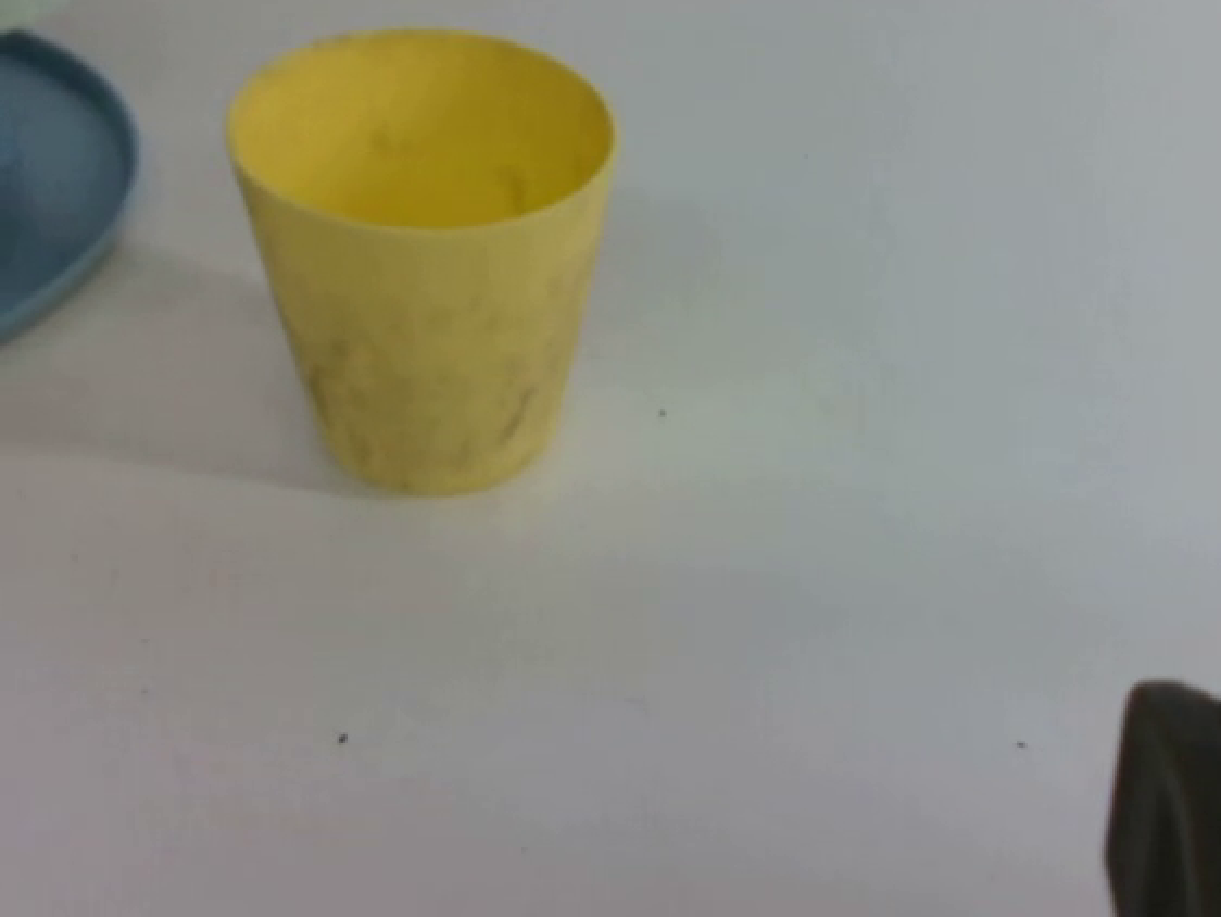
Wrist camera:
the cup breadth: 7.1 cm
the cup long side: 10.3 cm
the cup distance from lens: 24.8 cm
